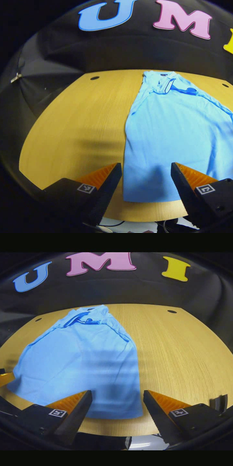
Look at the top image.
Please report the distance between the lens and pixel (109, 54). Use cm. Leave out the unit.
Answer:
51.4
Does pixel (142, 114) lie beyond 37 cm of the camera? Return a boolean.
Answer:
False
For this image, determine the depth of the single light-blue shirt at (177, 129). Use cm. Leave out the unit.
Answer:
21.1
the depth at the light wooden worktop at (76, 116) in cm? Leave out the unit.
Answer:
31.4
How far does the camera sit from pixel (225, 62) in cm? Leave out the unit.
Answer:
30.1
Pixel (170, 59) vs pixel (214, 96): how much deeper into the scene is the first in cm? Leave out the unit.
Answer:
18.0
